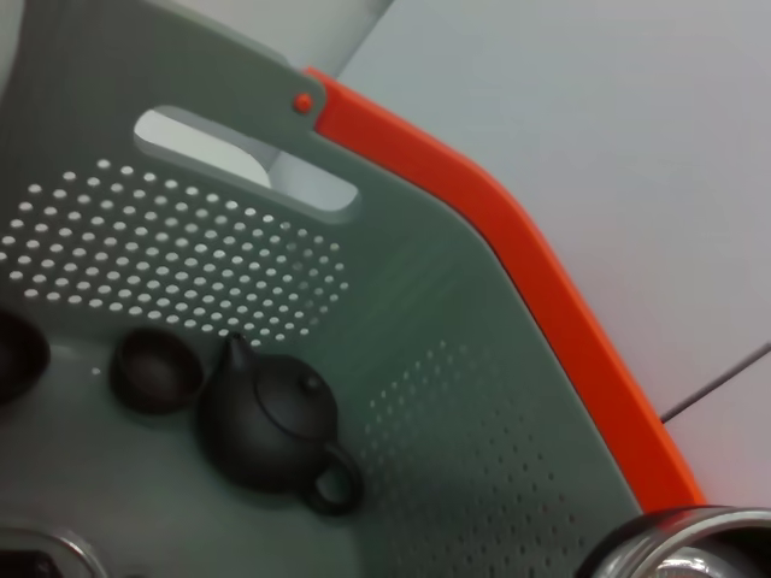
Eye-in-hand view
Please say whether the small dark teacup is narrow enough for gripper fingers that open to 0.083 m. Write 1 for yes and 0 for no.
1
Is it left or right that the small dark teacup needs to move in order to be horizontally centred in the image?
Right
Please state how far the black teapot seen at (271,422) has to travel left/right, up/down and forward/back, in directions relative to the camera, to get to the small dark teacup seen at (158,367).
Left 0.061 m; up 0.025 m; forward 0.018 m
